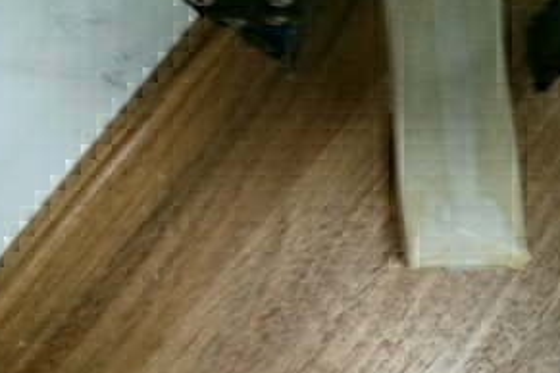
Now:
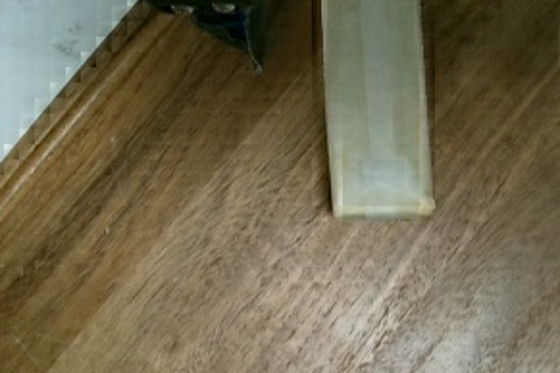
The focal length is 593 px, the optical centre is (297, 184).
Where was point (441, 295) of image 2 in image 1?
[532, 358]
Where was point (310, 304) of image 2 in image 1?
[379, 365]
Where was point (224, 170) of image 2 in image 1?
[281, 210]
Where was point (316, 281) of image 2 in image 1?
[385, 338]
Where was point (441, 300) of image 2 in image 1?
[532, 365]
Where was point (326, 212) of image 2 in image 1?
[395, 259]
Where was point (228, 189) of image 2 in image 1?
[285, 231]
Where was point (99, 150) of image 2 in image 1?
[147, 189]
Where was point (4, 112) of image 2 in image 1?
[50, 147]
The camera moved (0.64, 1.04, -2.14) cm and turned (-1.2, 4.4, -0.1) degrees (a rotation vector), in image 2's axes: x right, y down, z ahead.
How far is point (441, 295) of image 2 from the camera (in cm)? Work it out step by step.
In image 1: (532, 358)
Lens distortion: small
With the camera's turn undone = (532, 358) rotated by (1.2, -4.4, 0.1) degrees = (479, 341)
Shift in y = 341 - 295 = 46 px
Pixels from centre = 341 - 184 = 157 px
Depth = (focal length * move down - pixels from centre * move ahead) / shift = (593 * 1.04 - 157 * (-2.14)) / 46 = (616.72 - (-335.98)) / 46 = 952.7 / 46 = 20.7 cm
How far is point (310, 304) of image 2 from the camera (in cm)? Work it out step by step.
In image 1: (379, 365)
Lens distortion: small
With the camera's turn undone = (379, 365) rotated by (1.2, -4.4, 0.1) degrees = (332, 350)
Shift in y = 350 - 304 = 46 px
Pixels from centre = 350 - 184 = 166 px
Depth = (focal length * move down - pixels from centre * move ahead) / shift = (593 * 1.04 - 166 * (-2.14)) / 46 = (616.72 - (-355.24)) / 46 = 971.96 / 46 = 21.1 cm
